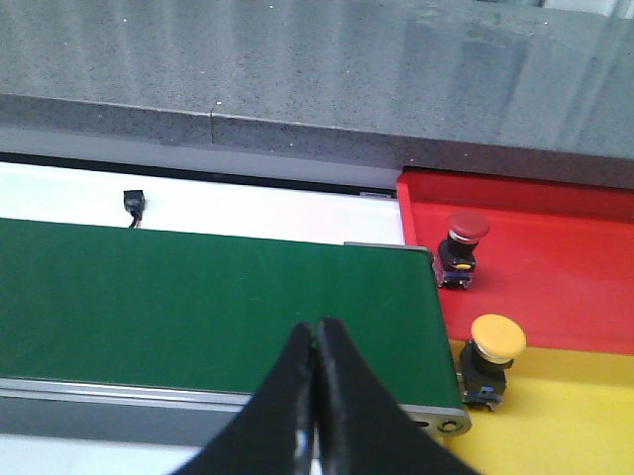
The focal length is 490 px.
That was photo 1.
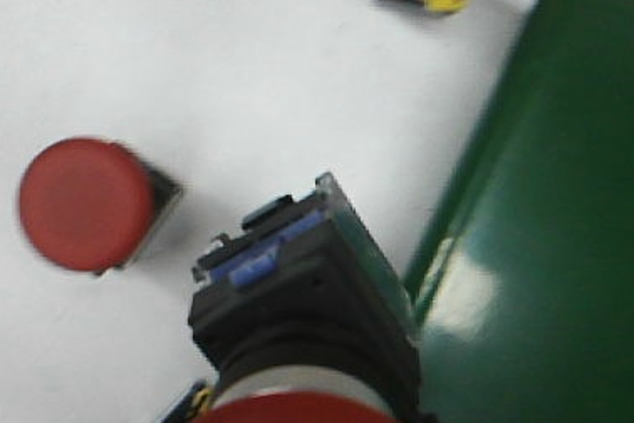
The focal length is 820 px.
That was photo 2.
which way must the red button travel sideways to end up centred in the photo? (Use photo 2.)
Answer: right
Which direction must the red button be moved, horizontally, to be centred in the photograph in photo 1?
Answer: left
